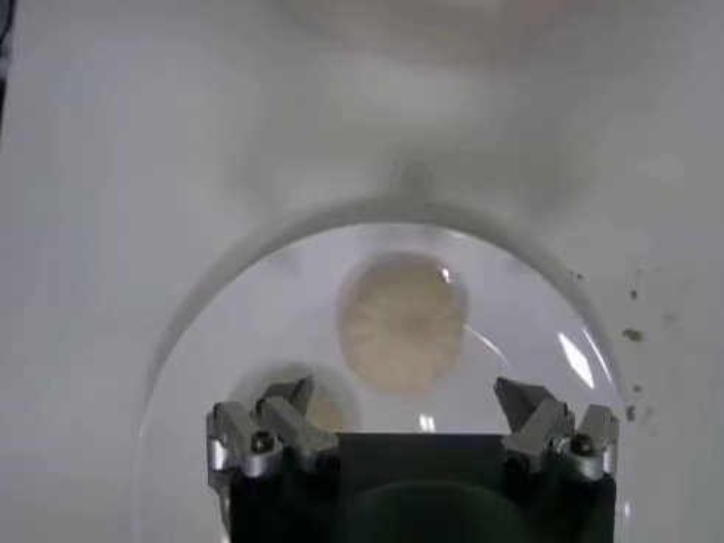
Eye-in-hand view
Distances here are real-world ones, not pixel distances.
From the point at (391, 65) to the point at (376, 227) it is 5 inches.
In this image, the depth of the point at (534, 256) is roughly 13 inches.
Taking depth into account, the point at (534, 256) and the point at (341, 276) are 5 inches apart.
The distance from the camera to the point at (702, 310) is 14 inches.
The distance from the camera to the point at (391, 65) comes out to 14 inches.
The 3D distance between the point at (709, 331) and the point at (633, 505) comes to 5 inches.
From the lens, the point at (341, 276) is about 12 inches away.
